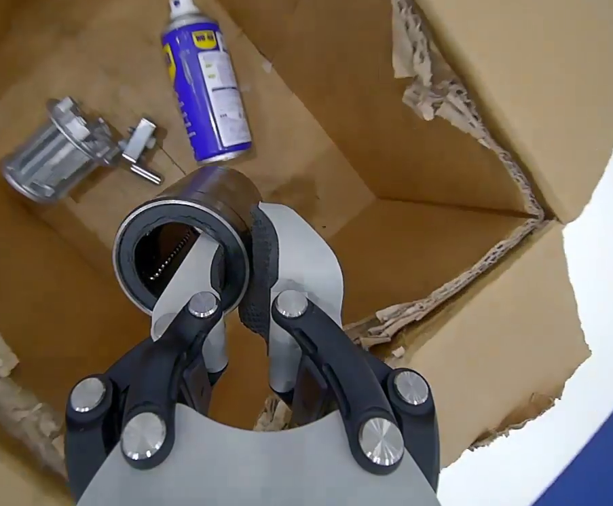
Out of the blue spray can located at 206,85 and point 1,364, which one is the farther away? blue spray can located at 206,85
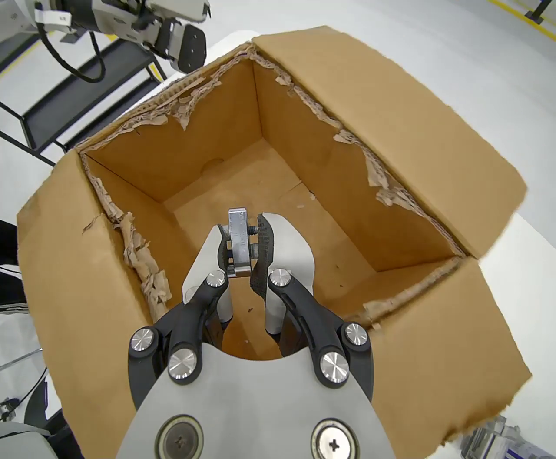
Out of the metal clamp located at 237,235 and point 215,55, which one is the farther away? point 215,55
